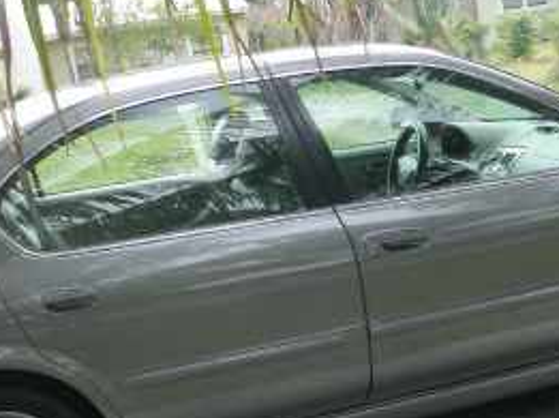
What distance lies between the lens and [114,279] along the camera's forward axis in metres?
3.75

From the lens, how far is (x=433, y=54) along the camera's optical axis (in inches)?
174

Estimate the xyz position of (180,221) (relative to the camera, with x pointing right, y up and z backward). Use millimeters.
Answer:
(-341, -45, -3909)

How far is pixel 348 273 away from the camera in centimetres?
393

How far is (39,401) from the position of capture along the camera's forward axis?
12.3 ft

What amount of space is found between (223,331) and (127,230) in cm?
48

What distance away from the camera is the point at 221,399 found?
3889mm

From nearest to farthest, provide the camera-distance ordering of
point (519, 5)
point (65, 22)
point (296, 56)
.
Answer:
point (65, 22) → point (296, 56) → point (519, 5)

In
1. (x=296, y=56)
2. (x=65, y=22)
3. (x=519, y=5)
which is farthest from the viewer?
(x=519, y=5)

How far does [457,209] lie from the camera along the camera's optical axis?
13.4ft

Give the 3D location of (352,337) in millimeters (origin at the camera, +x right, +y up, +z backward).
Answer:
(258, -456, -3968)

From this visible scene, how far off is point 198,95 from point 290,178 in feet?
1.46

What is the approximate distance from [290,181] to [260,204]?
0.14m

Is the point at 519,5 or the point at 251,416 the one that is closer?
the point at 251,416

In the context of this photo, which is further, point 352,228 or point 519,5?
point 519,5

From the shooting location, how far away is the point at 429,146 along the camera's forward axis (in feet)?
14.1

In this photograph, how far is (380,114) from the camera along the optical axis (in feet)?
14.1

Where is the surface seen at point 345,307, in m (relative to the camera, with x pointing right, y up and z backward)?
(0.23, -0.35, -3.94)

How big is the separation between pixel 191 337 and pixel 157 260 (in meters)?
0.29

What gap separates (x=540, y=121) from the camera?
4.42 meters

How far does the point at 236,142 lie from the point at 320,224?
0.42 metres

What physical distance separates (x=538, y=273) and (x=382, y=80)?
93 cm

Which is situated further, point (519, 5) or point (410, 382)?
point (519, 5)
